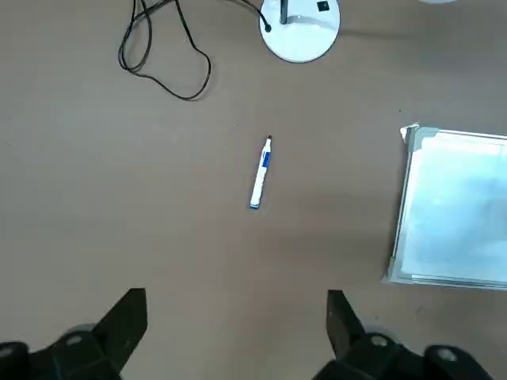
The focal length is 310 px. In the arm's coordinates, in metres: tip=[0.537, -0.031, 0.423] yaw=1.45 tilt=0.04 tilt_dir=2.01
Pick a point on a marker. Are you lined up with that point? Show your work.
Marker: pixel (266, 150)
Where the gripper would land: (246, 197)
Offset right in the image ≈ 0.037 m
Offset up in the image ≈ 0.086 m
Image right, in the arm's axes = (cos(yaw), sin(yaw)) = (cos(1.45), sin(1.45)) = (0.121, 0.993)
Image up, in the arm's axes = (-sin(yaw), cos(yaw)) = (-0.993, 0.121)
Move = offset right × image right + offset up × image up = 0.037 × (0.121, 0.993) + 0.086 × (-0.993, 0.121) = (-0.081, 0.047) m
Target = tip + move = (0.537, -0.031) + (-0.081, 0.047) = (0.456, 0.016) m
Length of the move = √((-0.081)² + 0.047²) = 0.094 m
Lined up (within 0.02 m)? 0.094 ≥ 0.02, so no
